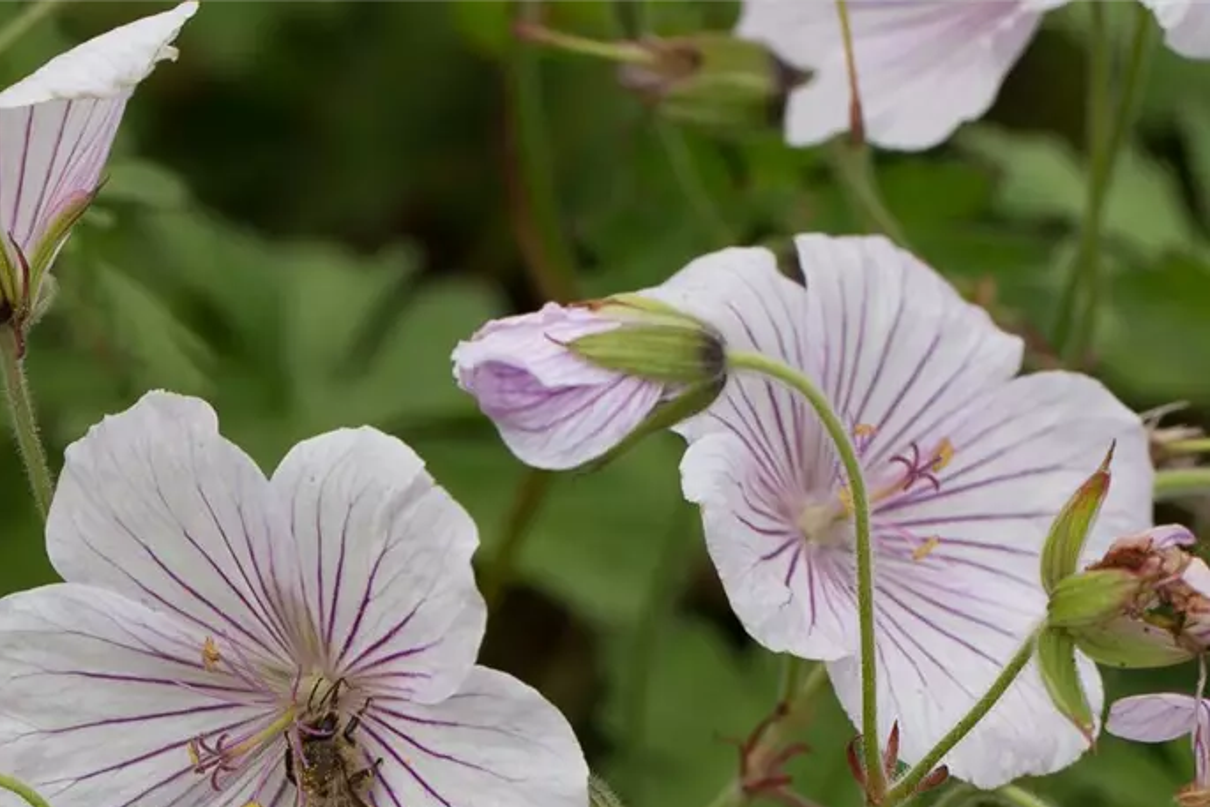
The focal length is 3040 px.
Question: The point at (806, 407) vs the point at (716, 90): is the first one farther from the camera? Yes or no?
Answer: no

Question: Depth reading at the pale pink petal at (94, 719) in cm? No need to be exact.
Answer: 17 cm or so.

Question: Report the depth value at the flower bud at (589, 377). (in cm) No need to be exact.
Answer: About 17 cm from the camera.

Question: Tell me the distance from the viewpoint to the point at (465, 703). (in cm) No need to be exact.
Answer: It's roughly 17 cm from the lens.

